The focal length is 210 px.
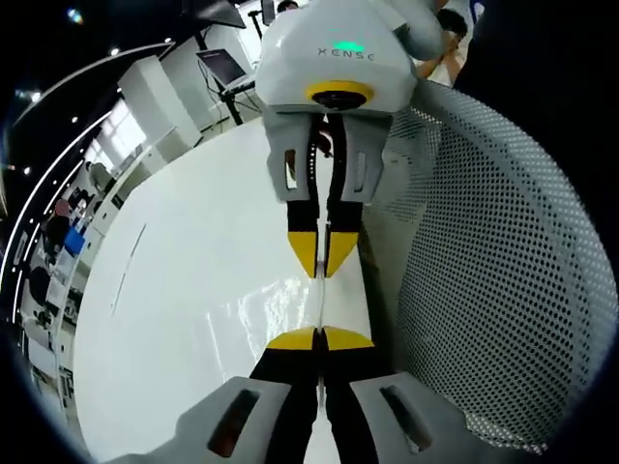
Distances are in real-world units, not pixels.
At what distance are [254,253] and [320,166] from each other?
0.615 feet

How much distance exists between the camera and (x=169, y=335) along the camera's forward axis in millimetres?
227

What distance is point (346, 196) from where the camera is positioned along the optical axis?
0.140 meters

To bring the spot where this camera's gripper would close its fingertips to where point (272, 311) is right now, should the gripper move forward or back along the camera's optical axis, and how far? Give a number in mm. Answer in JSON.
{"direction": "forward", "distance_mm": 91}

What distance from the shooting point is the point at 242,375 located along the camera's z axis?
0.175 m

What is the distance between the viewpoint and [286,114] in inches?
4.36

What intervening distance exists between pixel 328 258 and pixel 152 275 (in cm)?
38.8

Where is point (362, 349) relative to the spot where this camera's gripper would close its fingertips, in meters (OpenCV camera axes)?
(0.023, 0.001, -0.045)

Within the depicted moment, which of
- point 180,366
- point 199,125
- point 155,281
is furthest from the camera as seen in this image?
point 199,125

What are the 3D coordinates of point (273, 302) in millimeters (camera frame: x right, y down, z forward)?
(-48, 79, 223)

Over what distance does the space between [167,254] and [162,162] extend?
3370 mm

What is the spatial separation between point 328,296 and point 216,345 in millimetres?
154

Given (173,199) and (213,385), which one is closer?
(213,385)

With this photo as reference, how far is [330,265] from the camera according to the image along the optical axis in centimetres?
16.5

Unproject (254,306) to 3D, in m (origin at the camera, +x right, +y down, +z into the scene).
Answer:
(-0.071, 0.087, 0.225)

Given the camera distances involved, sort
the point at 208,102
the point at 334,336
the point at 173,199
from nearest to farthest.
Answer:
the point at 334,336
the point at 173,199
the point at 208,102

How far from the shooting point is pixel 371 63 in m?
0.048

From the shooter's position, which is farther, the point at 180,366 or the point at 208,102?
the point at 208,102

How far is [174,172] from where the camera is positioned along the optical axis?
643 mm

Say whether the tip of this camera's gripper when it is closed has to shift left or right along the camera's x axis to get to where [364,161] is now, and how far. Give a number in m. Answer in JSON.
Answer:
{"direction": "right", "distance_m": 0.035}

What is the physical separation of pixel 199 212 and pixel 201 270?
0.161 m

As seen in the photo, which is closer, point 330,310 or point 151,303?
point 330,310

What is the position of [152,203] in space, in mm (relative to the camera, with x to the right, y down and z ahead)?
(-577, -105, 553)

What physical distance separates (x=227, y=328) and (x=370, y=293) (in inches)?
6.90

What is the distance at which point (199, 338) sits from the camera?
0.215 metres

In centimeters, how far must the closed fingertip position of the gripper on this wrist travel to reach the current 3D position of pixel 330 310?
8.3

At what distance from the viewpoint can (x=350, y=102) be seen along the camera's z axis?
6.8cm
